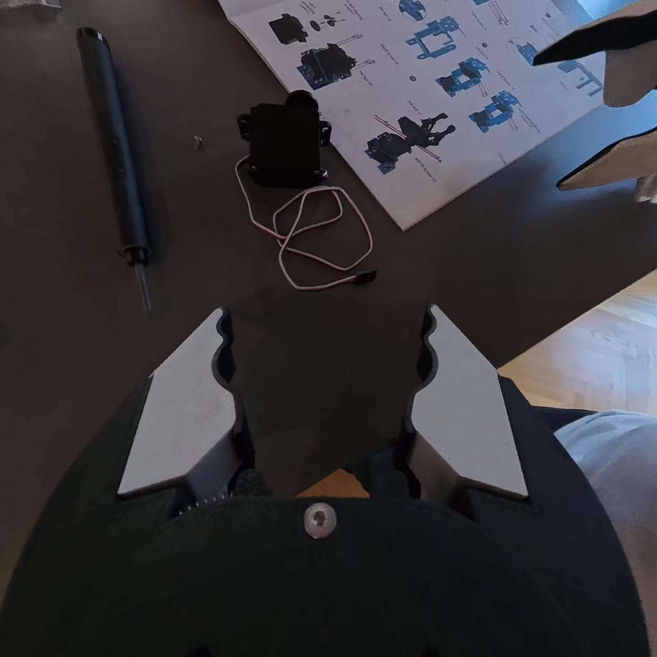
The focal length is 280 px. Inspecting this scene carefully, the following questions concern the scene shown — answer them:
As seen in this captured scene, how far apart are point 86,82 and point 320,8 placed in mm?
182

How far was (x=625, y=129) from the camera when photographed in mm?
234

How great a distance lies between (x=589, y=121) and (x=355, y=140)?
0.207 meters

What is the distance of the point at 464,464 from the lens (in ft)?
0.206

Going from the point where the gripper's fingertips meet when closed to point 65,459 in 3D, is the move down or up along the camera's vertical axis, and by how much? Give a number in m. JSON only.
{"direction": "down", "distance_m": 0.076}

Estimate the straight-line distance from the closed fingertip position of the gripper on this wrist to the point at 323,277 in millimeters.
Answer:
23

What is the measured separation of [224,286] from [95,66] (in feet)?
0.506

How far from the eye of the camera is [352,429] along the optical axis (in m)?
0.149

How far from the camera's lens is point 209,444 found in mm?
67

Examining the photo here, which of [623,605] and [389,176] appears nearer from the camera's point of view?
[623,605]

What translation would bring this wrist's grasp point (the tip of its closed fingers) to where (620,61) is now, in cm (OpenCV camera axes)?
(19.2, -16.1, 2.8)

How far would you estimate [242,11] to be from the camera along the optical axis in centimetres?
20.6

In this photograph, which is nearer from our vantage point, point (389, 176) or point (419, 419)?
point (419, 419)

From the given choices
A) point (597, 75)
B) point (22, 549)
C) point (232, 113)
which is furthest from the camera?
point (597, 75)

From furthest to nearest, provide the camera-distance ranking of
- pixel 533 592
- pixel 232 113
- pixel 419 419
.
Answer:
pixel 232 113, pixel 419 419, pixel 533 592

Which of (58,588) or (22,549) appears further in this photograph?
(22,549)

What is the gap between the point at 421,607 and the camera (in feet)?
0.133

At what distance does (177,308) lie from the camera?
0.498 feet

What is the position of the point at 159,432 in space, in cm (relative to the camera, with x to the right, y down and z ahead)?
(-4.3, 2.7, 7.0)

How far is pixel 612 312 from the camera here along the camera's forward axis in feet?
4.767

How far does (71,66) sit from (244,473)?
27.8 centimetres

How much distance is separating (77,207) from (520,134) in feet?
1.024

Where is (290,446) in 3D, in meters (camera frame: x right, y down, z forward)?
(-0.020, 0.061, 0.143)

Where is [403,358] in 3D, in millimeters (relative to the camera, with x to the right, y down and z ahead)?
(44, 17, 162)

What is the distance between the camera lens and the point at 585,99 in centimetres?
23.7

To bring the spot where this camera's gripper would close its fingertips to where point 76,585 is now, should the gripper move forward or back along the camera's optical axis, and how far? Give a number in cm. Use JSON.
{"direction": "back", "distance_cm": 10.7}
